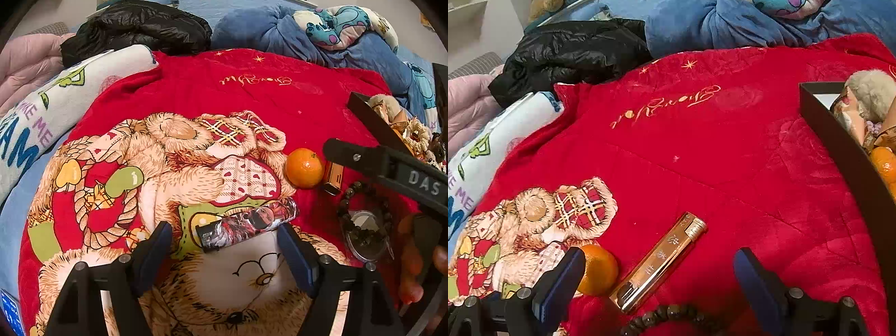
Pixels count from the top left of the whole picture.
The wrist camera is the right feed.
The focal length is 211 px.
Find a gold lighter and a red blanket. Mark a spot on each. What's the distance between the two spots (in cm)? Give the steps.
Gold lighter: at (659, 264), depth: about 12.8 cm
Red blanket: at (727, 152), depth: about 19.2 cm
Gap across the image: about 10.7 cm
Depth gap = 19.2 - 12.8 = 6.4 cm
Total distance = sqrt(gap across the image^2 + depth gap^2) = sqrt(10.7^2 + 6.4^2) = 12.5 cm
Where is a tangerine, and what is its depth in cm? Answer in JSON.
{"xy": [598, 269], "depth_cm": 12.8}
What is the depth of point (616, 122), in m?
0.319
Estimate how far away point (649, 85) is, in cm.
41.4
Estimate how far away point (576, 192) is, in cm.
22.4
